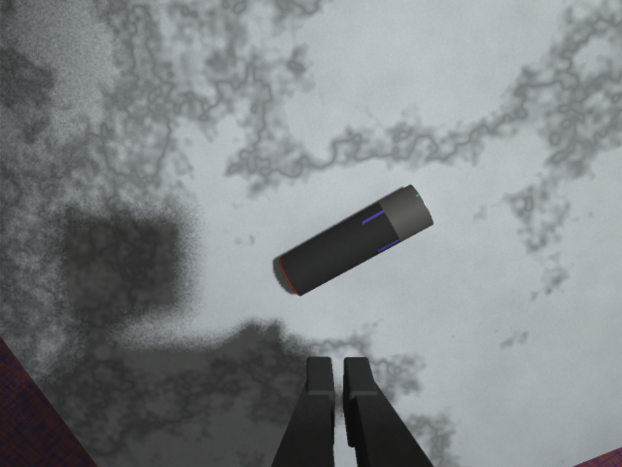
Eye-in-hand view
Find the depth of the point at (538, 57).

7.2 in.

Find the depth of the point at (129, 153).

7.8 in.

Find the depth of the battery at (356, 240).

7.2 in.

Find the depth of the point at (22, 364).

8.9 in.

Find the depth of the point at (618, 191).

7.6 in.

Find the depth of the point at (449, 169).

7.7 in.

